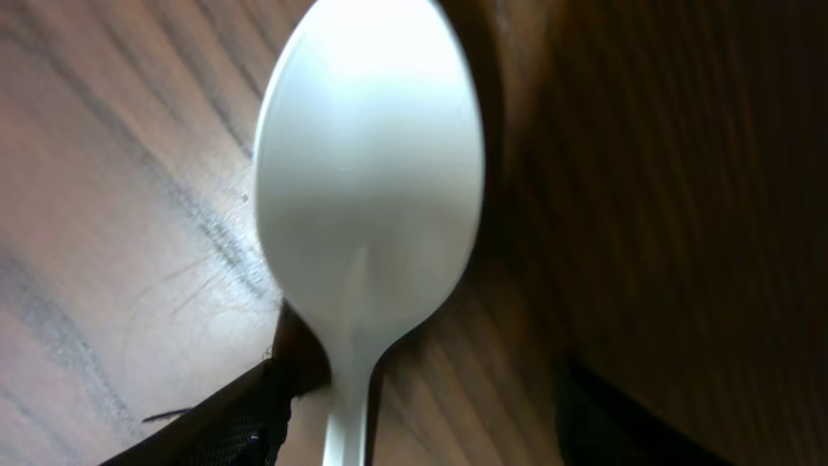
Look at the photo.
> lateral/vertical alignment correction for the white plastic spoon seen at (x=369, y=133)
(Unit: millimetres)
Left by 7 millimetres, then up by 57 millimetres
> Estimate depth: the white plastic spoon. (Unit: millimetres)
69 millimetres
